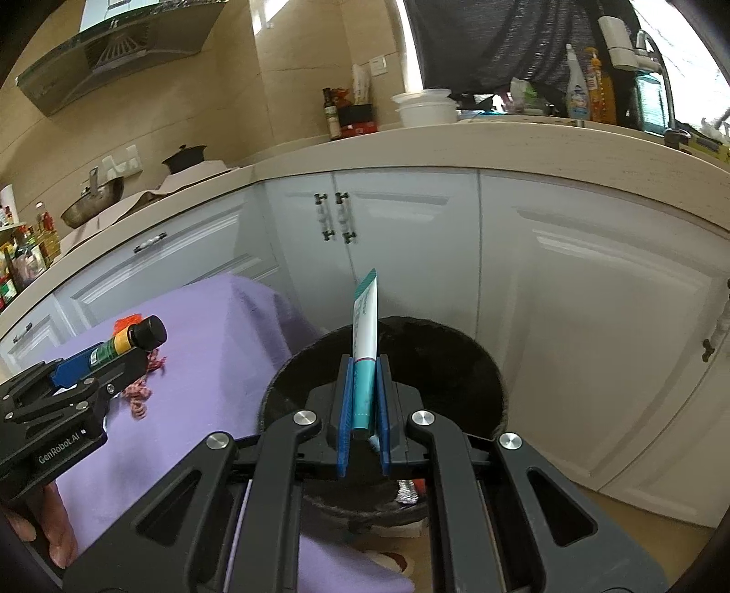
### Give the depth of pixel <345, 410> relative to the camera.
It's about 8.6 cm away.

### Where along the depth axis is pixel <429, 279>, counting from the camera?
Approximately 52.1 cm.

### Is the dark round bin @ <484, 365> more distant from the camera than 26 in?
nope

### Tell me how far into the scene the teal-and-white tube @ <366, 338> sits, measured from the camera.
Close to 12.3 cm.

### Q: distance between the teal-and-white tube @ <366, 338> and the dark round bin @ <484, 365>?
approx 22.9 cm

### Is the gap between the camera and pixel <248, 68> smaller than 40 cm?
nope

